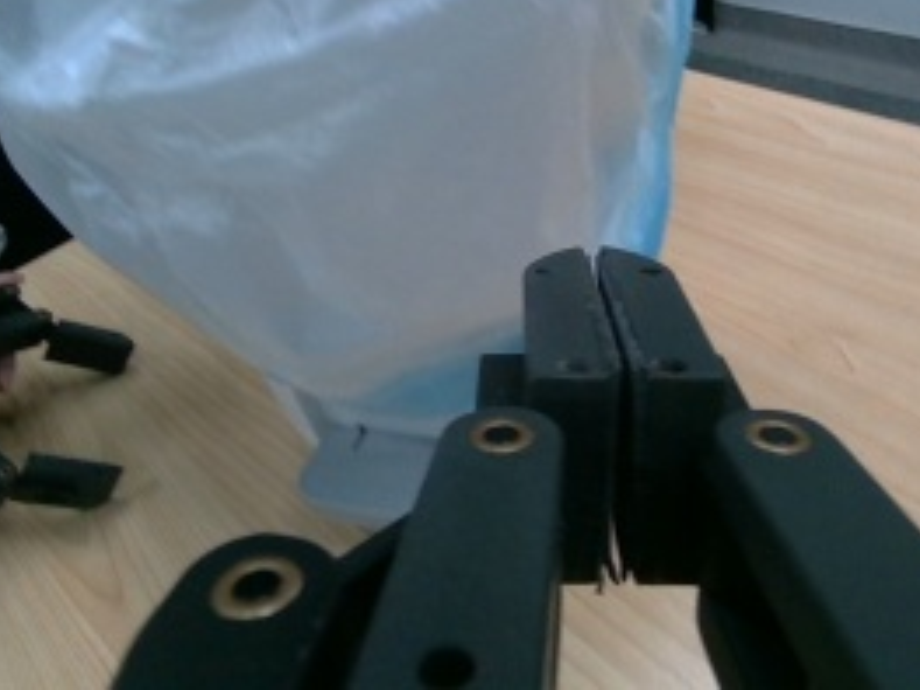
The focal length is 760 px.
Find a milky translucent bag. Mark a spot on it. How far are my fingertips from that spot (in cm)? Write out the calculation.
Where the fingertips would meet: pixel (587, 313), depth: about 11.2 cm
Milky translucent bag: pixel (365, 148), depth: about 18.6 cm
Ahead = object depth - fingertip depth = 18.6 - 11.2 = 7.4 cm
Right of the fingertips: about -4.8 cm
Down from the fingertips: about -3.6 cm
Straight-line distance = sqrt(ahead^2 + right^2 + down^2) = sqrt(7.4^2 + (-4.8)^2 + (-3.6)^2) = 9.5 cm
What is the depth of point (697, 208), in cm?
46.1
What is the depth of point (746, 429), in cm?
7.2
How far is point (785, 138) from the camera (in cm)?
50.4
